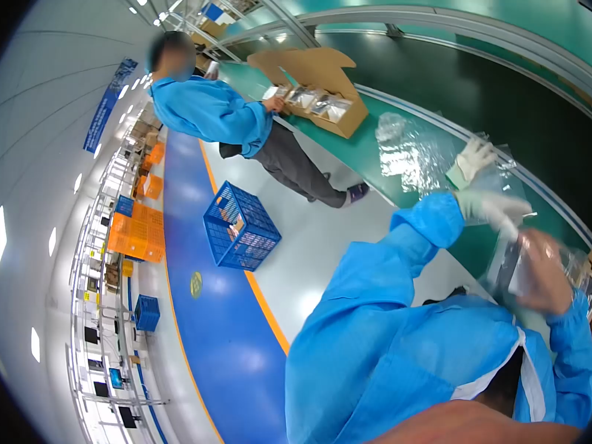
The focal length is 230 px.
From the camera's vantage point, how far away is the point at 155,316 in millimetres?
4569

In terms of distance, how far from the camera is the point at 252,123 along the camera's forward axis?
36.60 inches

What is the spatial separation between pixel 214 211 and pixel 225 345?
1611mm

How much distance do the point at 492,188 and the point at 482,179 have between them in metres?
0.040

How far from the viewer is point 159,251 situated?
4.819 metres

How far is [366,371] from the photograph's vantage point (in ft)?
0.486

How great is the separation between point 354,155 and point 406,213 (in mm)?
516

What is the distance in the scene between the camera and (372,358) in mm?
156

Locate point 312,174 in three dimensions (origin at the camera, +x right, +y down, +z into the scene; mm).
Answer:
(106, -303, 1418)

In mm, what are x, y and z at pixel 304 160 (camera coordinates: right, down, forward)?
(48, -367, 1325)

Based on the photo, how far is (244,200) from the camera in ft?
7.295

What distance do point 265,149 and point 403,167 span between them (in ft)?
2.377

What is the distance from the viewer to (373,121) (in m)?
0.768

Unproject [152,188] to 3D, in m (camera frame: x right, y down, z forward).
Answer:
(-5.251, -1.145, 7.008)

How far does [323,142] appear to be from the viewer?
950 millimetres

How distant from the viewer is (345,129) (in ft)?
2.570
